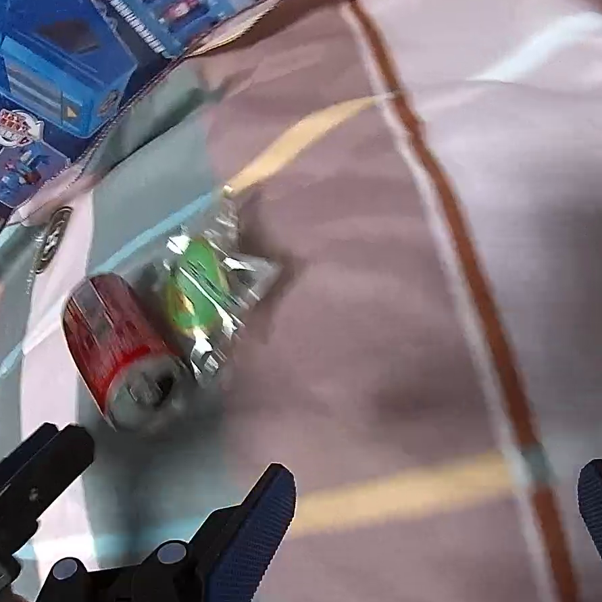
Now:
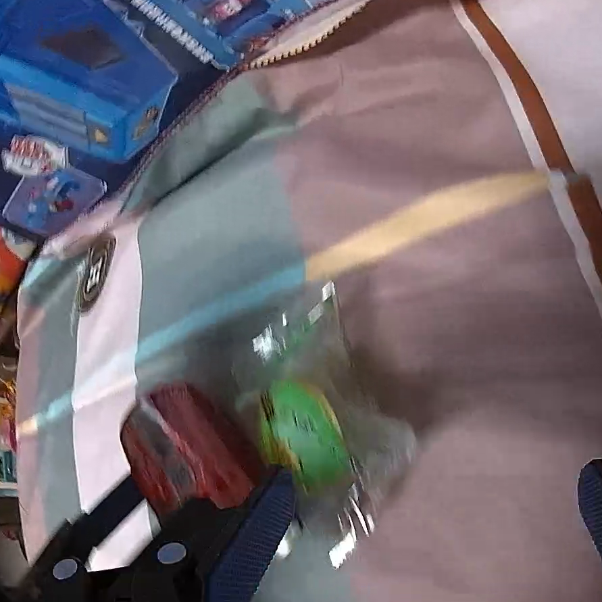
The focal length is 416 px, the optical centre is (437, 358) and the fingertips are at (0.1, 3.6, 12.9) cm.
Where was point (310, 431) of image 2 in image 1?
[199, 274]
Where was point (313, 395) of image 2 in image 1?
[204, 246]
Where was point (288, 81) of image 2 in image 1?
[219, 67]
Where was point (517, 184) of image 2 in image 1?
[357, 103]
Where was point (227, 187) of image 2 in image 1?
[165, 148]
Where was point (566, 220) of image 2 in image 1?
[388, 121]
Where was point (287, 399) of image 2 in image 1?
[187, 257]
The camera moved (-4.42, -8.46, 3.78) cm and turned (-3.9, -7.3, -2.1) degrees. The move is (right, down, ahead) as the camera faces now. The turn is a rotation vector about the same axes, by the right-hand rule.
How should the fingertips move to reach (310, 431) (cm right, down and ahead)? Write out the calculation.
In image 1: (199, 274)
Lens distortion: too large to triangulate
Depth by eye ≈ 15.0 cm
Right of the camera ≈ -4.8 cm
Down from the camera ≈ 2.7 cm
Offset = (right, down, depth) - fingertips = (-4.8, 2.7, 15.0) - (0.1, 3.6, 12.9) = (-4.9, -0.9, 2.1) cm
Is that point where the fingertips would close? no
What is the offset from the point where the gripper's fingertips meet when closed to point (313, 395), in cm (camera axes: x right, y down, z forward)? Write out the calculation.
In image 1: (204, 246)
Lens distortion: too large to triangulate
Depth by eye ≈ 14.8 cm
Right of the camera ≈ -4.6 cm
Down from the camera ≈ 1.4 cm
Offset = (right, down, depth) - fingertips = (-4.6, 1.4, 14.8) - (0.1, 3.6, 12.9) = (-4.7, -2.2, 1.9) cm
Is that point where the fingertips would close? no
